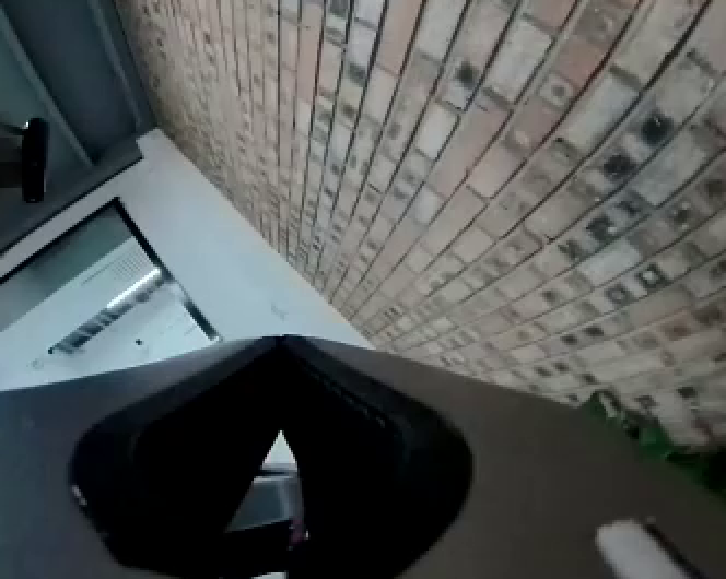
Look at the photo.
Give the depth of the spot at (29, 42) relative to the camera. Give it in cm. 71.7 centimeters.
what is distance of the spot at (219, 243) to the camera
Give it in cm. Its depth is about 170.4 centimeters.
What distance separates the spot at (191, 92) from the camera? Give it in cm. About 101.1 centimeters from the camera.
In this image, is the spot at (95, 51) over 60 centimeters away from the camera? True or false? True.
